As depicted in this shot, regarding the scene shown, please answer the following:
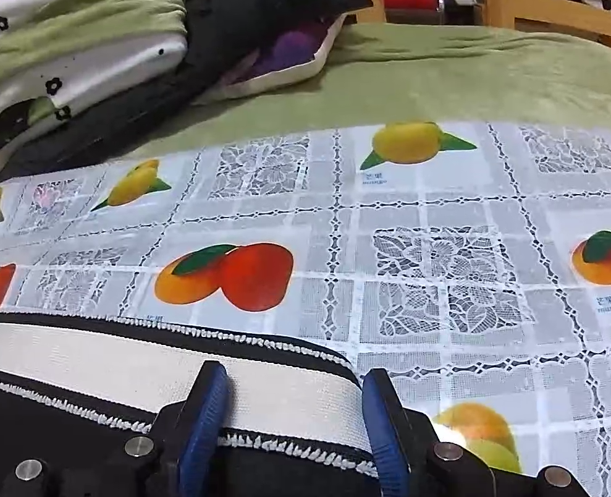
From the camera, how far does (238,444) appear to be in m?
0.099

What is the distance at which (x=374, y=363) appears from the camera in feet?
0.507

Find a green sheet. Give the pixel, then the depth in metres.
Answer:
(476,71), 0.437 metres

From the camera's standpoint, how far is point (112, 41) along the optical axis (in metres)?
0.353

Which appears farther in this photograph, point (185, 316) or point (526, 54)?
point (526, 54)

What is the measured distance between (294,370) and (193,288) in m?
0.103

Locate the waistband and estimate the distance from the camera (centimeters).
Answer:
(105, 361), 12.6 centimeters

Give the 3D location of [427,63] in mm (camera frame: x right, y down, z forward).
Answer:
(171, -263, 474)

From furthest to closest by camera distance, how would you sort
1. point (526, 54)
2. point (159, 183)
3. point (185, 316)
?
point (526, 54) > point (159, 183) > point (185, 316)

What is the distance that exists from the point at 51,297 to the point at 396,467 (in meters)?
0.250

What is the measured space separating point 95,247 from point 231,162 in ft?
0.427

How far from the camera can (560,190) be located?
21.2 centimetres

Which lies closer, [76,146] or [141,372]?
[141,372]

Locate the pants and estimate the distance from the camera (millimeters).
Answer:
(43,448), 95 millimeters

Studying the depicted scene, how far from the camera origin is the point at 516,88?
15.24 inches

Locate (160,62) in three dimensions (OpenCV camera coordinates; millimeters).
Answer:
(-167, -222, 388)

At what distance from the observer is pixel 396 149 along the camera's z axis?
0.885ft

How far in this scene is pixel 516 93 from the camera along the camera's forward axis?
0.375m

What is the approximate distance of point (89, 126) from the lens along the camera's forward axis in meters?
0.390

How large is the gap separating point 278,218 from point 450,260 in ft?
0.362
